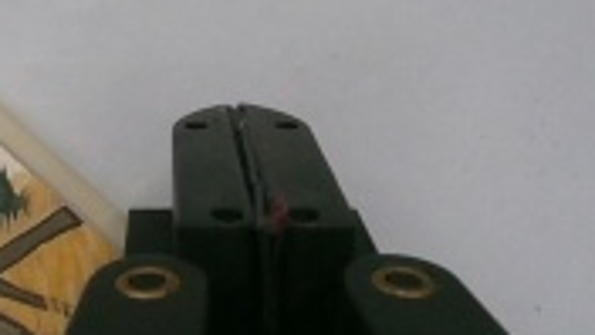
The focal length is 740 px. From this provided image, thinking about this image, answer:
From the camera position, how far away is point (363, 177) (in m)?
0.127

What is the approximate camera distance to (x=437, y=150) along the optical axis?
13.0 centimetres

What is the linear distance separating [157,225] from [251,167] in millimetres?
15

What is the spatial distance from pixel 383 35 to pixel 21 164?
70mm

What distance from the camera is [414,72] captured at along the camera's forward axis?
13.8cm

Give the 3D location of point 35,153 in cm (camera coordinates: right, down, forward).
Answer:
(-4.5, -0.2, 12.3)

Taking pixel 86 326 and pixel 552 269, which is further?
pixel 552 269

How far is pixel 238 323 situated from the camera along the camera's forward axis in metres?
0.084

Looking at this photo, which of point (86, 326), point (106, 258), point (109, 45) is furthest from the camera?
point (109, 45)

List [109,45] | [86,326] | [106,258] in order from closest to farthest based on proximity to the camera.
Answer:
[86,326] → [106,258] → [109,45]

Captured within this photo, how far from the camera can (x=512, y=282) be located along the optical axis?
12.0cm

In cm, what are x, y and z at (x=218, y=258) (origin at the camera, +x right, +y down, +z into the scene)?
(-0.9, 1.1, 8.3)

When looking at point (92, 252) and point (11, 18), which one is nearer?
point (92, 252)

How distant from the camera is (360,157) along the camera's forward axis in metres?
0.129

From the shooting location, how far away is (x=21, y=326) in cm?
10.8

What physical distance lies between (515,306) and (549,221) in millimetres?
17

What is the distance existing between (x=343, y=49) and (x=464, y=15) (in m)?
0.025

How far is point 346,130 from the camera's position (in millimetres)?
131

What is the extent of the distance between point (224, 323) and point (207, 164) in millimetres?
23

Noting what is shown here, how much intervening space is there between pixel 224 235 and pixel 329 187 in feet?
0.055

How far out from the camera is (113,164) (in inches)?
4.86

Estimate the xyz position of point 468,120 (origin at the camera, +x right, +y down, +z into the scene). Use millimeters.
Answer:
(29, -8, 134)
